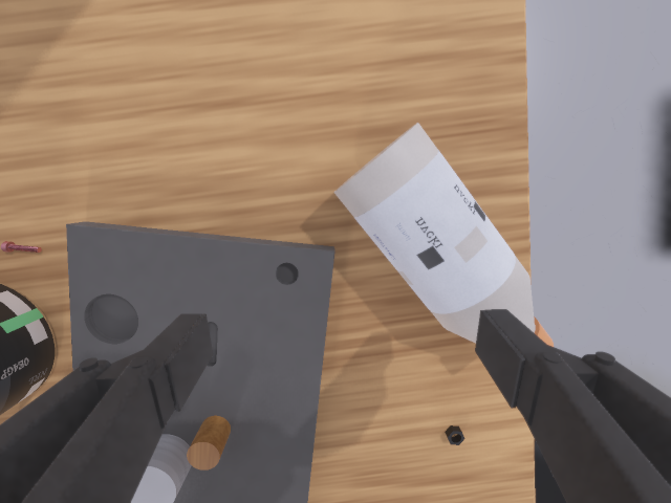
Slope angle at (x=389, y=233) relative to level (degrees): 45
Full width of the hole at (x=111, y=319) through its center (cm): 2.8
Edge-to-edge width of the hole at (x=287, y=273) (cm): 1.2
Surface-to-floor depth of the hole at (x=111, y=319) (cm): 0.6
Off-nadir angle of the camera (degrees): 11
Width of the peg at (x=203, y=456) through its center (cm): 1.7
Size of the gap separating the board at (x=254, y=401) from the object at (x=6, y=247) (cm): 2.3
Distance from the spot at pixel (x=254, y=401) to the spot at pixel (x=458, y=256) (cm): 13.6
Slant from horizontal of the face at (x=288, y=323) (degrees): 0
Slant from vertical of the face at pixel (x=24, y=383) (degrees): 1
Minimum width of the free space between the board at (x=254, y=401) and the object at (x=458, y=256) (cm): 2.0
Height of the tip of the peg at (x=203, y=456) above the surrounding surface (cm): 2.0
